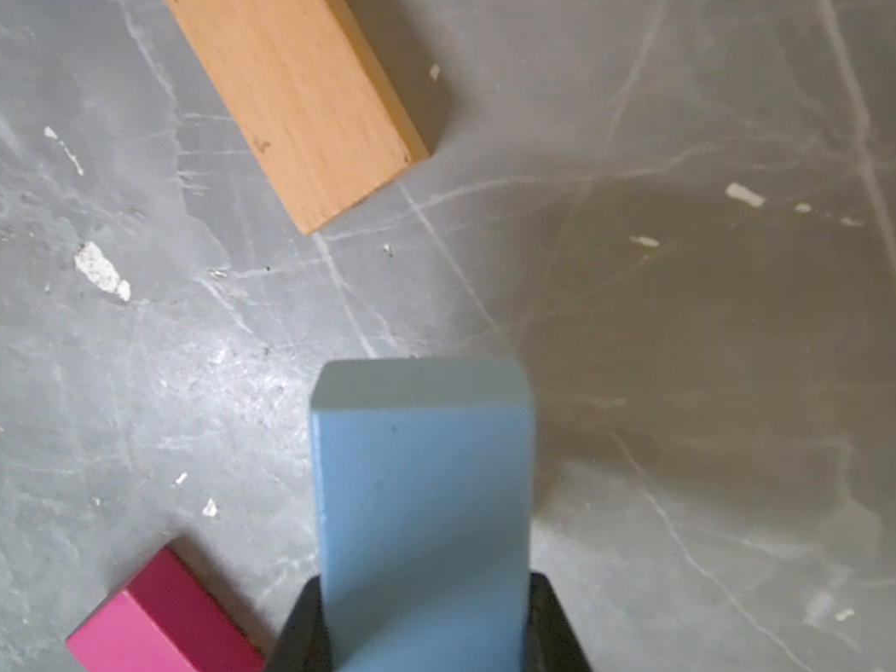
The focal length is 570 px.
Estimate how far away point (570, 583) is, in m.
0.12
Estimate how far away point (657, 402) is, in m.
0.11
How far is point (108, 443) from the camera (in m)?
0.14
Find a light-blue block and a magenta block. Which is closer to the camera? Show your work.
Light-blue block: at (423, 429), depth ~ 7.4 cm
Magenta block: at (161, 645), depth ~ 13.6 cm
Comparison: 7.4 < 13.6
Closer: light-blue block
